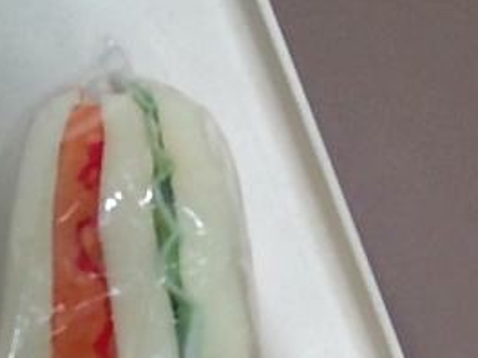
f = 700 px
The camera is 20.0 centimeters above the tabletop.
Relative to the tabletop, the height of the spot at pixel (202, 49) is 0.0 centimeters.
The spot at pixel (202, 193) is 5.2 centimeters above the tabletop.
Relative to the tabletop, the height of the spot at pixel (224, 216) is 5.4 centimeters.
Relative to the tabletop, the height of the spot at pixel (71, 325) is 6.4 centimeters.
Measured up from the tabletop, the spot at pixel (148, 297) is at 6.7 centimeters.
